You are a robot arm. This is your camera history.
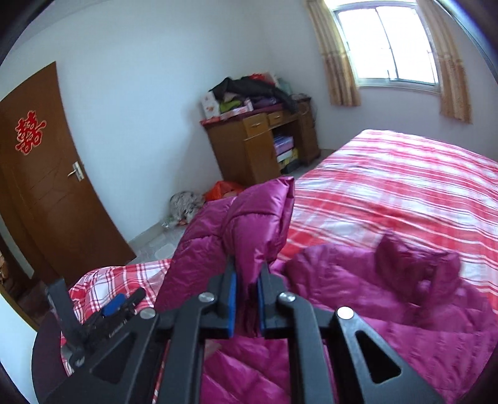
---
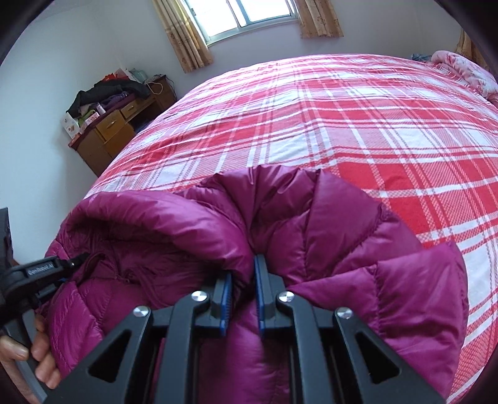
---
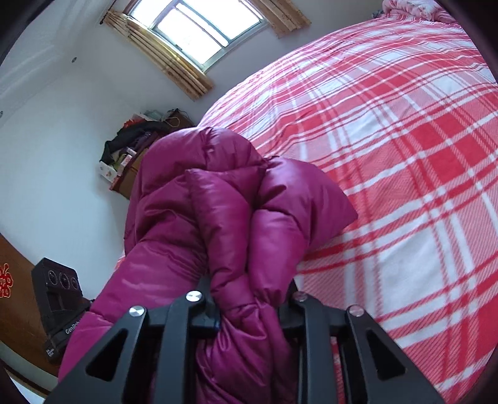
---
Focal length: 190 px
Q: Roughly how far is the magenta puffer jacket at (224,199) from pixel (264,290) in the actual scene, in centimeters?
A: Approx. 5 cm.
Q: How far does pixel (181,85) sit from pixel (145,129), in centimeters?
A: Approx. 66 cm.
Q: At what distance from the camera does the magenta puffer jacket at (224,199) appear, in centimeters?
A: Approx. 10 cm.
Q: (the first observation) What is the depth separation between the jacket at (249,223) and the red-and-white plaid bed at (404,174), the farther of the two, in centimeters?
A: Approx. 30 cm.
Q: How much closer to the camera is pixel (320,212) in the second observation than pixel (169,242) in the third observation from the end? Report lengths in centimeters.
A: 145 cm.
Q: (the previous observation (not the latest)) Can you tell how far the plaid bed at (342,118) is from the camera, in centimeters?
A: Approx. 20 cm.
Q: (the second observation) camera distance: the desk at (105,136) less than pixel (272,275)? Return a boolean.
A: False
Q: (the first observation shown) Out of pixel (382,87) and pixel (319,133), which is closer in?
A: Pixel (382,87).
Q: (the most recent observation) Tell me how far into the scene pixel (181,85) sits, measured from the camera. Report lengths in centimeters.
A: Approx. 174 cm.
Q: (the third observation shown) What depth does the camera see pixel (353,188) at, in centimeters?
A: Approx. 14 cm.
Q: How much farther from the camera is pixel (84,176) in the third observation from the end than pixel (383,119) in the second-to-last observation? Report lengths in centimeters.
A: 89 cm.
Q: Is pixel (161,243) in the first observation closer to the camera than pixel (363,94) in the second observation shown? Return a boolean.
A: False
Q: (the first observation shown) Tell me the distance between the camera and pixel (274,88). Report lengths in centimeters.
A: Approx. 157 cm.
